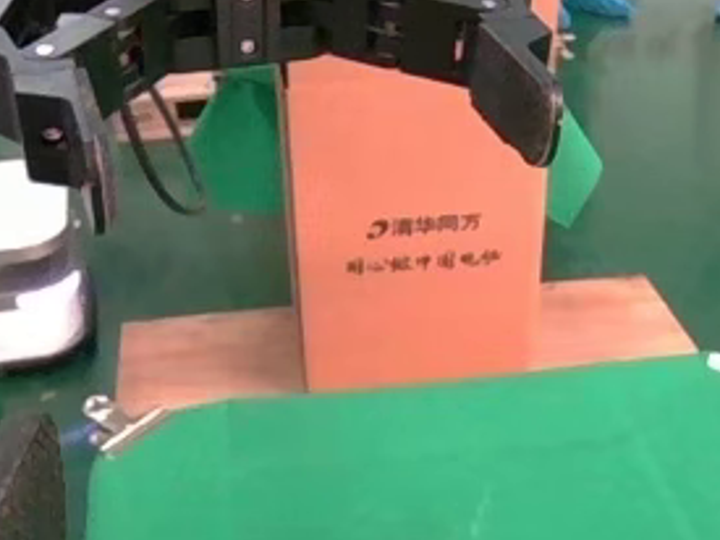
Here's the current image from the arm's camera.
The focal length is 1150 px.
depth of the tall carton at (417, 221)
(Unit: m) 2.028
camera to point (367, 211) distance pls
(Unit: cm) 199.5
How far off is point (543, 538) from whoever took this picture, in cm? 84.9
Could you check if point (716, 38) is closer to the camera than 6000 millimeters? yes
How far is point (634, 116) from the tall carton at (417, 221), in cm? 158.3
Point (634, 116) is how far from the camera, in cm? 340.1
